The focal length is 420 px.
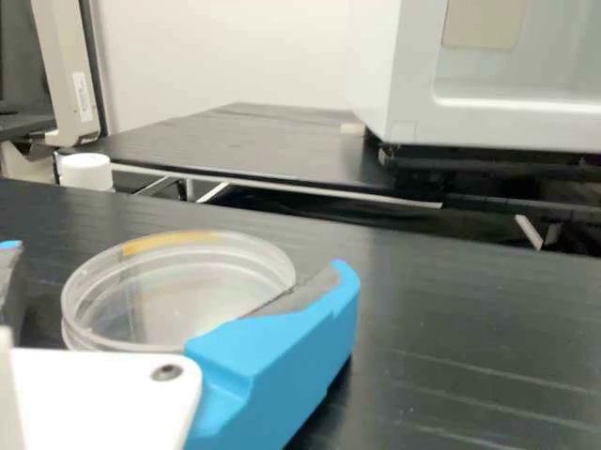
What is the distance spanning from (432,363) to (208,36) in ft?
3.307

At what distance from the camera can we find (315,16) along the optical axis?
0.927 m

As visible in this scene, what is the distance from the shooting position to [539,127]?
33.4cm

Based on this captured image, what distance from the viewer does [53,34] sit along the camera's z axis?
0.391 metres

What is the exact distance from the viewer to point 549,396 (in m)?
0.147

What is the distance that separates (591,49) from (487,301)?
483 millimetres

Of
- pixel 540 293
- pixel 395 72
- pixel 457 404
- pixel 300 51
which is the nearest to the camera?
pixel 457 404

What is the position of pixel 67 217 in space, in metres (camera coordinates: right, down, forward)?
(-0.143, -0.005, 0.261)

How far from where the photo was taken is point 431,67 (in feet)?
1.067

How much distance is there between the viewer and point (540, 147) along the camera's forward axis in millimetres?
339

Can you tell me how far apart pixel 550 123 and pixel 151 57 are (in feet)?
3.185

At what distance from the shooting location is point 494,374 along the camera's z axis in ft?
0.511

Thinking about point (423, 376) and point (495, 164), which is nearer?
point (423, 376)

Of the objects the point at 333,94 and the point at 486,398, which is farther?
the point at 333,94

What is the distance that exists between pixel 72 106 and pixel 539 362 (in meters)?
0.441

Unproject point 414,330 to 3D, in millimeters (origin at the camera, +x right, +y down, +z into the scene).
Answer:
(48, 44, 177)

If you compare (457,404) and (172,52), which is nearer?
(457,404)

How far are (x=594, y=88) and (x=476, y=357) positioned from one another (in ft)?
1.630

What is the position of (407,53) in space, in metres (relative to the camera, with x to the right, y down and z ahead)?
(0.081, -0.129, 0.321)

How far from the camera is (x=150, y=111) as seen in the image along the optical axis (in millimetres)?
1105

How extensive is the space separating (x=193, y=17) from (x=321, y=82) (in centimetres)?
33.3

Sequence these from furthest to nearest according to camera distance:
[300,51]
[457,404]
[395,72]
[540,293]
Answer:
1. [300,51]
2. [395,72]
3. [540,293]
4. [457,404]

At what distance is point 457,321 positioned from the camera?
185 mm
